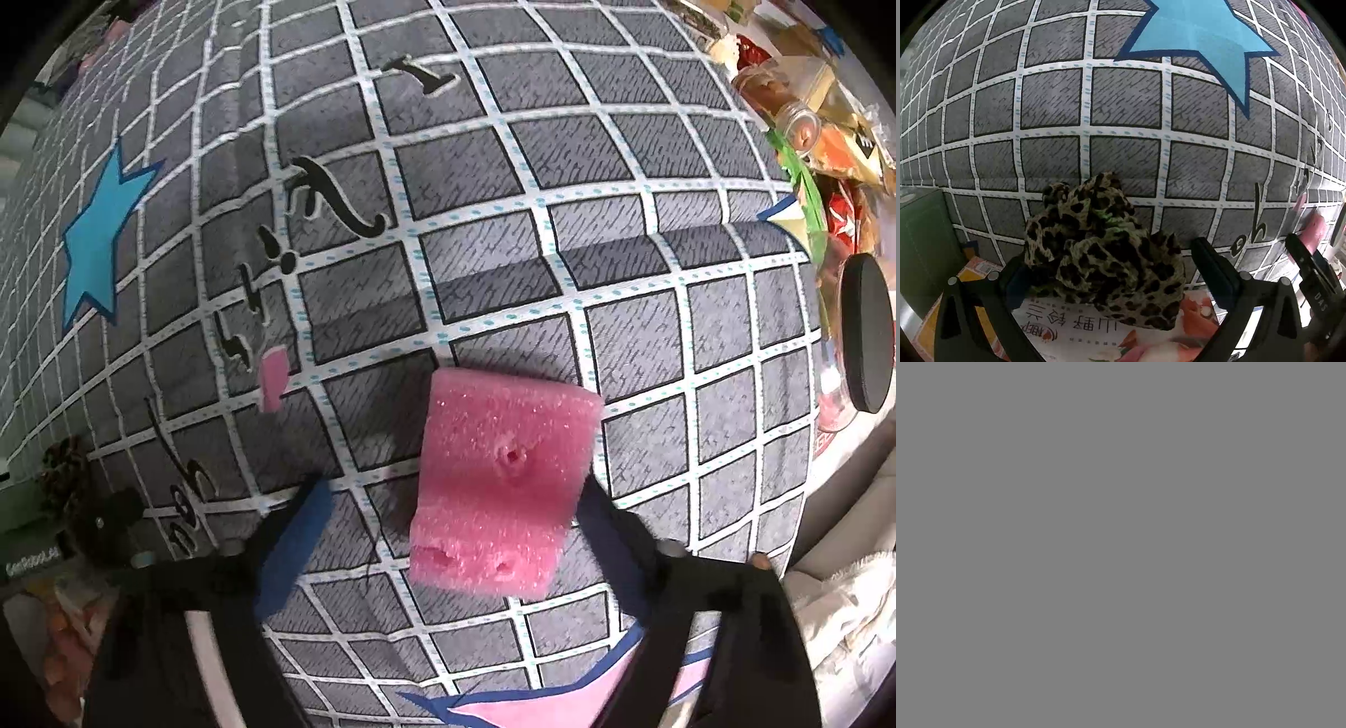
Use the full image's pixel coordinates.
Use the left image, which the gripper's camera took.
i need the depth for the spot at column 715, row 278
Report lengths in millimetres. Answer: 161 millimetres
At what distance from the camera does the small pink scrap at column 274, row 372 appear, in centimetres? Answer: 19 centimetres
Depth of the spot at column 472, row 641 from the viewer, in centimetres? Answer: 20 centimetres
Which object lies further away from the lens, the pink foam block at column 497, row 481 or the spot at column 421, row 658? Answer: the spot at column 421, row 658
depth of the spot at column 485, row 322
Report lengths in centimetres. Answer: 17 centimetres
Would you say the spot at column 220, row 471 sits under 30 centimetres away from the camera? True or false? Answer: true
